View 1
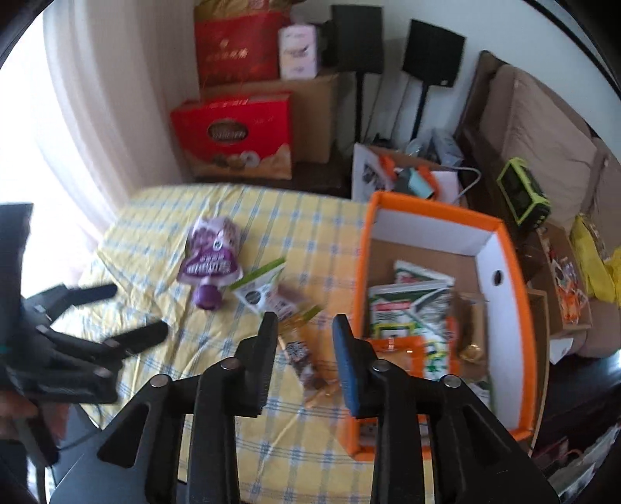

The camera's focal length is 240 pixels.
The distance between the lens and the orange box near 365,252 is 0.203 m.
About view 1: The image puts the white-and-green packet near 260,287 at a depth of 0.240 m.
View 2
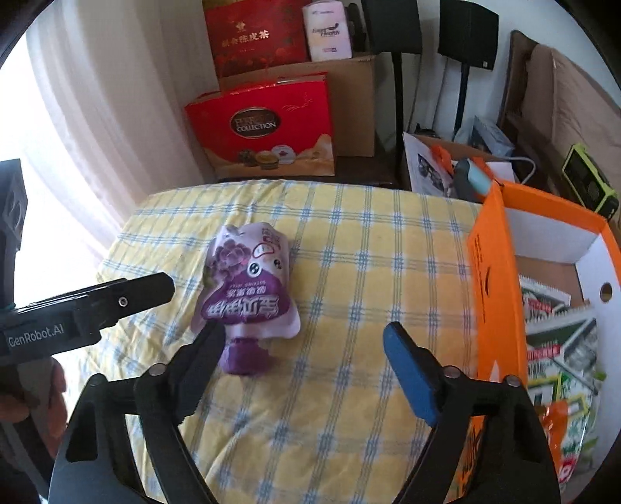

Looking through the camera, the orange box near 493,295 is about 0.115 m away.
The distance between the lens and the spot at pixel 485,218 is 0.137 m.
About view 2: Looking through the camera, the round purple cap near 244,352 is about 0.136 m away.
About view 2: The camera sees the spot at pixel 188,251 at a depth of 0.227 m.
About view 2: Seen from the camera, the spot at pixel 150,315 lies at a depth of 0.188 m.
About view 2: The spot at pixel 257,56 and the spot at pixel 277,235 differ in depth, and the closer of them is the spot at pixel 277,235.
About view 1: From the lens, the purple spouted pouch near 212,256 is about 0.265 m away.
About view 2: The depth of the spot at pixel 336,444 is 0.114 m.
